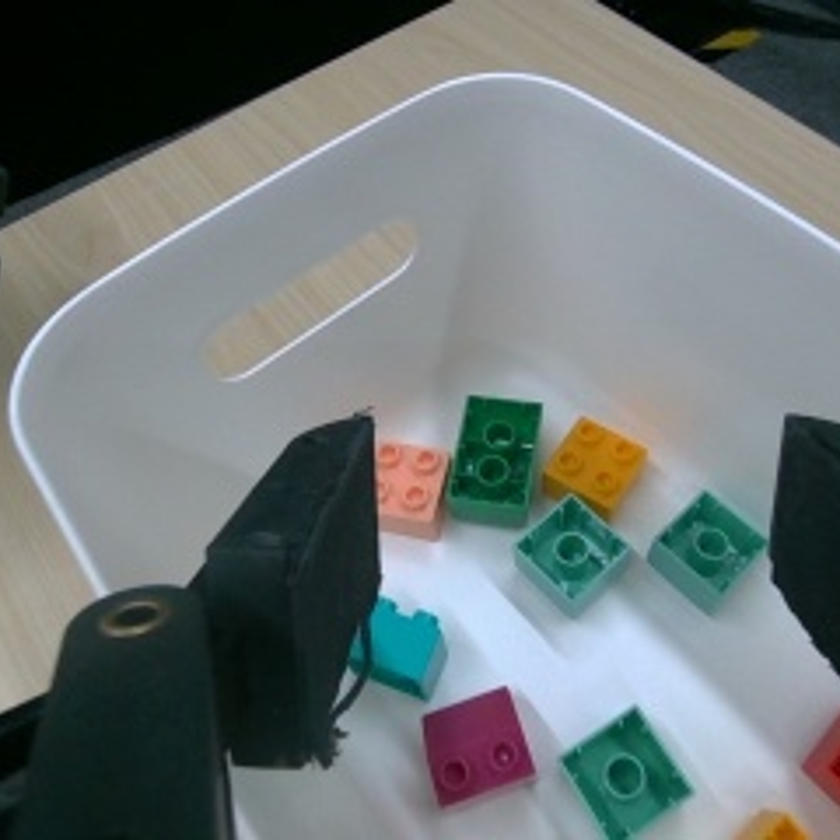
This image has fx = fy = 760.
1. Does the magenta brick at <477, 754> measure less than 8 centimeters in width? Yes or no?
Yes
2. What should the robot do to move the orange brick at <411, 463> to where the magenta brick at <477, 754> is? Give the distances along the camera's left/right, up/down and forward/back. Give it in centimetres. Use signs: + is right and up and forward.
[2.8, -9.3, -5.1]
